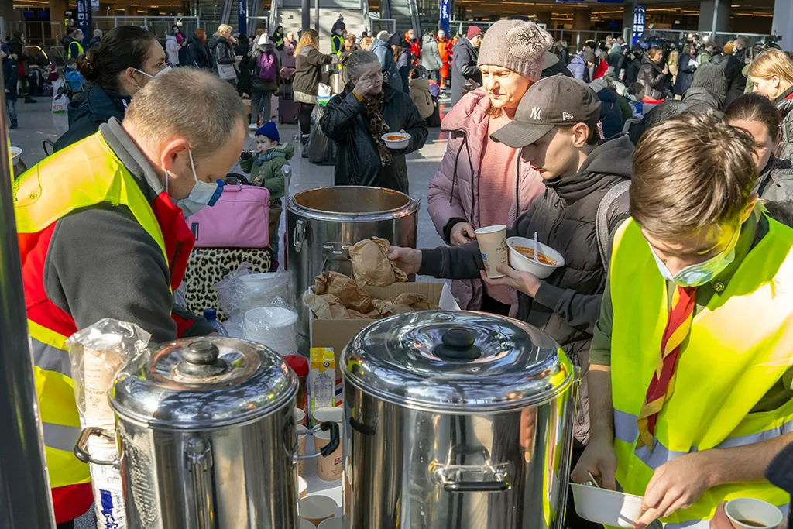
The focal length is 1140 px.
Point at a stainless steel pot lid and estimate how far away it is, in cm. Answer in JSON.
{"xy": [457, 362], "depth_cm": 189.7}
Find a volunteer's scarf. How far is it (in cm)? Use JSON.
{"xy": [666, 362], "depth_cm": 210.8}
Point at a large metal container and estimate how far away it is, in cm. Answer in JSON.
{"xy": [340, 231], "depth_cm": 312.1}
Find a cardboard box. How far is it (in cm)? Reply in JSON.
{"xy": [352, 327], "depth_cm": 263.7}
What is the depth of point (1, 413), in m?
1.537
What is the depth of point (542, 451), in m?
1.868
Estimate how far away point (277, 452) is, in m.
1.839
